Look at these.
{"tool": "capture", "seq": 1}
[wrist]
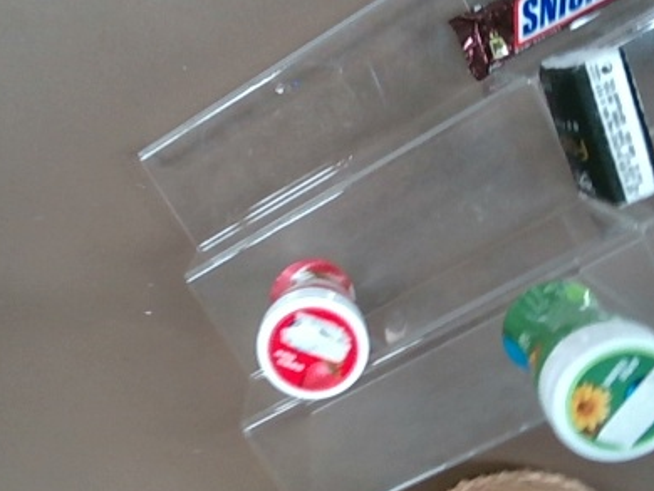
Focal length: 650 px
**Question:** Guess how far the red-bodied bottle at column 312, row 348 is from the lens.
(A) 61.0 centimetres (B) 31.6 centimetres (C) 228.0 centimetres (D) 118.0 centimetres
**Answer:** B

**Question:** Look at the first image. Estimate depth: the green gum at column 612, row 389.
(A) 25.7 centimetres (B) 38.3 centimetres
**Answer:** A

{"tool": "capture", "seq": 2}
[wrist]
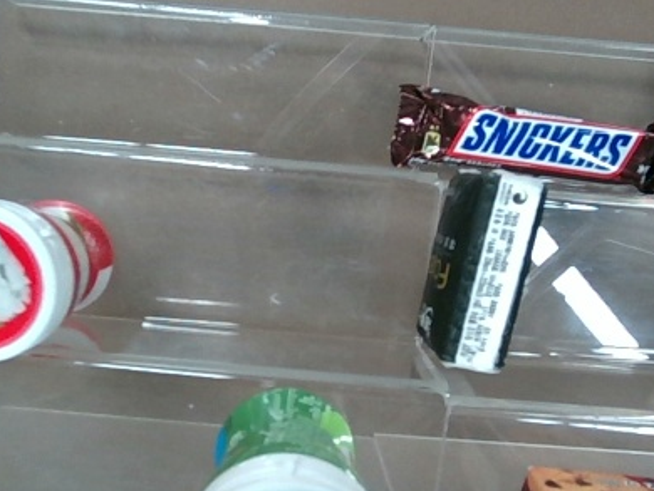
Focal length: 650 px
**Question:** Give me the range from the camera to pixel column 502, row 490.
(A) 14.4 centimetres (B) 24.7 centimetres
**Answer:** B

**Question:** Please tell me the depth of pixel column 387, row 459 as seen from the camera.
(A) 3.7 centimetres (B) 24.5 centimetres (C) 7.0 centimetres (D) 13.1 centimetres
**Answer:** B

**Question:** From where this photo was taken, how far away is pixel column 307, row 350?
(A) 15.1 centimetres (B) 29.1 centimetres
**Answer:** B

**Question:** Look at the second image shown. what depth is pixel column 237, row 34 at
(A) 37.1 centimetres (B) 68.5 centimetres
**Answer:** A

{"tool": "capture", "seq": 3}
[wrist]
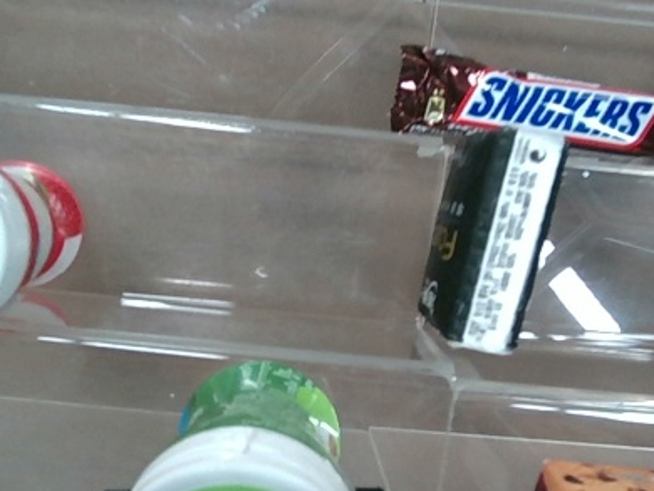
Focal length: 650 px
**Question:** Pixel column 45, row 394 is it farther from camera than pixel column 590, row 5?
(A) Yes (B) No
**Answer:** B

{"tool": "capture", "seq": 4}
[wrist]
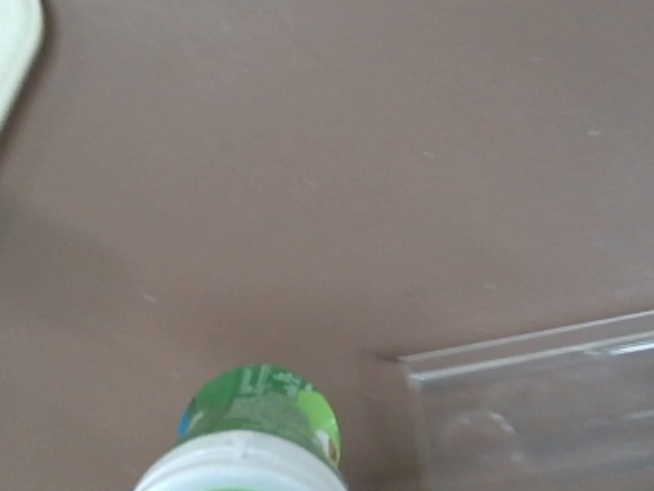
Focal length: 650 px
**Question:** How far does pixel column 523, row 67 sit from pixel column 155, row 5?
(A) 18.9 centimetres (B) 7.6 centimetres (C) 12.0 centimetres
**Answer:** A

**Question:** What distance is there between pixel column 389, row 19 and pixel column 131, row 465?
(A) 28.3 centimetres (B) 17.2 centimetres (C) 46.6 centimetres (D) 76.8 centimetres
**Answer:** A

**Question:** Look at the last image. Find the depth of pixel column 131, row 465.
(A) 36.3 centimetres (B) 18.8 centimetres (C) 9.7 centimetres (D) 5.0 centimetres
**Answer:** A

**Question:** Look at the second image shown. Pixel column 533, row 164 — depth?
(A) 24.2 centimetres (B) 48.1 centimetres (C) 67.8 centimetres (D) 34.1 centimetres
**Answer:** D

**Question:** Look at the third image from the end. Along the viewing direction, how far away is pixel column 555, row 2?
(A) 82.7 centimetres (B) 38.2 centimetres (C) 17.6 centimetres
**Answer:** B

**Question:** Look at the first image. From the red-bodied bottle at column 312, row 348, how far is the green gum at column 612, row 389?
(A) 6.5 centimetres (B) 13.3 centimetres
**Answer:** B

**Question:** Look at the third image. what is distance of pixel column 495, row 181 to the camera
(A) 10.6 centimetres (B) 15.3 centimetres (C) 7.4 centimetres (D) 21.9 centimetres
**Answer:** D

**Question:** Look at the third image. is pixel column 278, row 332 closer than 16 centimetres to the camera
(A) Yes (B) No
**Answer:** B

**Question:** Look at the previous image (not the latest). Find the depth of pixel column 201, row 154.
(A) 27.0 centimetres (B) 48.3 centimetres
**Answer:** A

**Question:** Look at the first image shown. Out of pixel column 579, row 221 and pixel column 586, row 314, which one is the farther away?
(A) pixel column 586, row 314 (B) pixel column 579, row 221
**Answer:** B

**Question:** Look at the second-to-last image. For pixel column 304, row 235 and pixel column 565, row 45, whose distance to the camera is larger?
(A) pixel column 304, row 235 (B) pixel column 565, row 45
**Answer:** B

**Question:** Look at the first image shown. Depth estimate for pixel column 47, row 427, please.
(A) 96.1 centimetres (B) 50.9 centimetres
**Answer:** B

